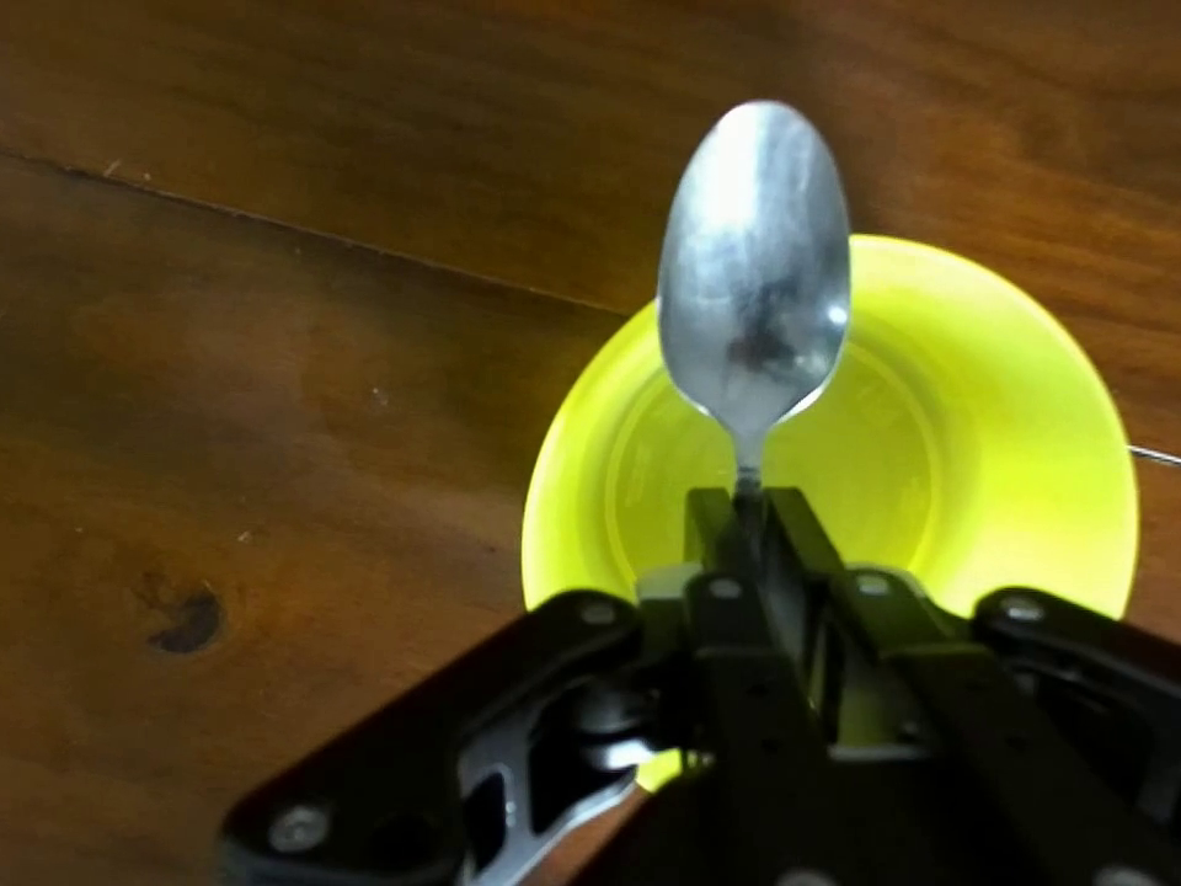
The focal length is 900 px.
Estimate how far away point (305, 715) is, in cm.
22.6
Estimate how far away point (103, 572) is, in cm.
21.7
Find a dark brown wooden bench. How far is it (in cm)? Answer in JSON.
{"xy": [223, 432], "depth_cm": 21.2}
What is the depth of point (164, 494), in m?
0.21
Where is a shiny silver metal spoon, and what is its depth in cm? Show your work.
Pixel: (754, 271)
Edges: (659, 280), (848, 299)
Apparent size = sqrt((848 - 659)^2 + (299 - 280)^2) = 190 px
True size: about 3.3 cm
Depth = focal length * true size / apparent size = 900 * 3.3 / 190 = 15.6 cm
